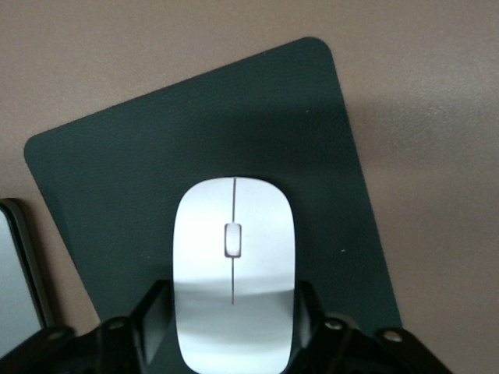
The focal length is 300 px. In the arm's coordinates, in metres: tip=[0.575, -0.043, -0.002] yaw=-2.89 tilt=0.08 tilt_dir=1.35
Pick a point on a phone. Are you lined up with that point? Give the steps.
Phone: at (25, 308)
Going straight down, the gripper lands at: (232, 304)
Gap right in the image ≈ -0.110 m
Gap up in the image ≈ 0.002 m
Image right, in the arm's axes = (cos(yaw), sin(yaw)) = (cos(-2.89), sin(-2.89)) = (-0.969, -0.249)
Image up, in the arm's axes = (-sin(yaw), cos(yaw)) = (0.249, -0.969)
Move = gap right × image right + gap up × image up = -0.110 × (-0.969, -0.249) + 0.002 × (0.249, -0.969) = (0.107, 0.025) m
Goal = tip + move = (0.575, -0.043) + (0.107, 0.025) = (0.682, -0.018) m
Distance to move = √(0.107² + 0.025²) = 0.110 m
Lined up (within 0.02 m)? 0.110 ≥ 0.02, so no
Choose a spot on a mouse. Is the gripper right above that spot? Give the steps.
Mouse: at (235, 224)
Going straight down, the gripper lands at: (232, 304)
Gap right in the image ≈ 0.005 m
Gap up in the image ≈ 0.051 m
Image right, in the arm's axes = (cos(yaw), sin(yaw)) = (cos(-2.89), sin(-2.89)) = (-0.969, -0.249)
Image up, in the arm's axes = (-sin(yaw), cos(yaw)) = (0.249, -0.969)
Move = gap right × image right + gap up × image up = 0.005 × (-0.969, -0.249) + 0.051 × (0.249, -0.969) = (0.008, -0.051) m
Goal = tip + move = (0.575, -0.043) + (0.008, -0.051) = (0.583, -0.094) m
Distance to move = √(0.008² + (-0.051)²) = 0.052 m
Lined up (within 0.02 m)? 0.052 ≥ 0.02, so no
